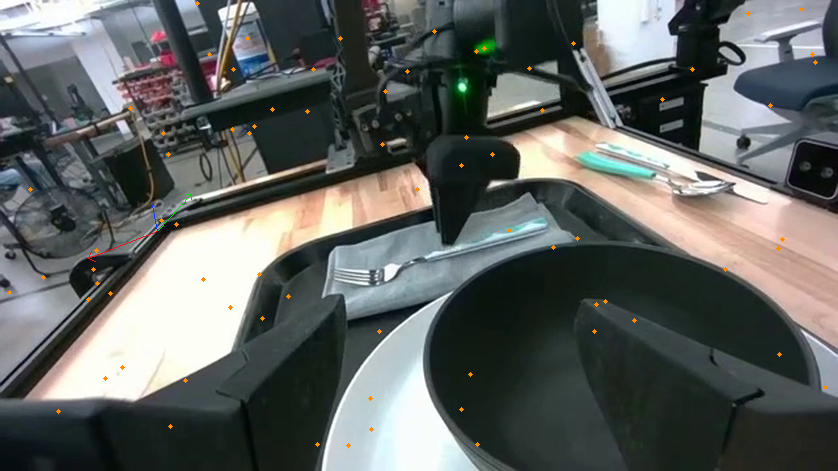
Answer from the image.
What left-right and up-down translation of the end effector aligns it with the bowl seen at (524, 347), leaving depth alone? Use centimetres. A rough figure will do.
Right 5 cm, down 9 cm.

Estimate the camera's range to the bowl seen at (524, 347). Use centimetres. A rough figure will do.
About 25 cm.

